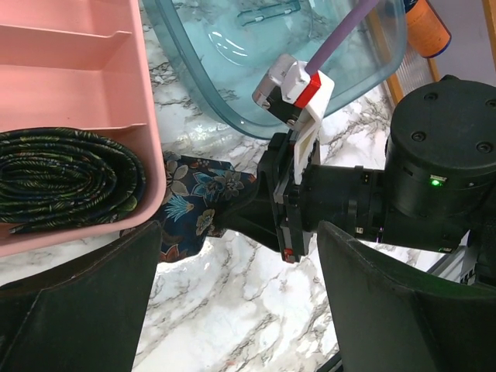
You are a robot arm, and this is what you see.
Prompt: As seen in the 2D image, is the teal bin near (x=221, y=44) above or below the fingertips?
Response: above

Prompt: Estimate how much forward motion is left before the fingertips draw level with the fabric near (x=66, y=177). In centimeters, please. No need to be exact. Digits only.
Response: 5

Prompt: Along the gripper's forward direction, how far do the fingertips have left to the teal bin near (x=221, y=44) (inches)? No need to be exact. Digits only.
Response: 10

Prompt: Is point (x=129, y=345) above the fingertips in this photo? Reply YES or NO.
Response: NO

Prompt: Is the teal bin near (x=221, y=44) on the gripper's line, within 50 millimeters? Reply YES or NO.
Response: YES

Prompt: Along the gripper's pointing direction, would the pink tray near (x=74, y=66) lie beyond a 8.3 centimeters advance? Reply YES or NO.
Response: YES

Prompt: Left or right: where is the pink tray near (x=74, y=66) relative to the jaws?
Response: left

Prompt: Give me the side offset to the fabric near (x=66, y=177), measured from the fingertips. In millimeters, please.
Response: left by 114

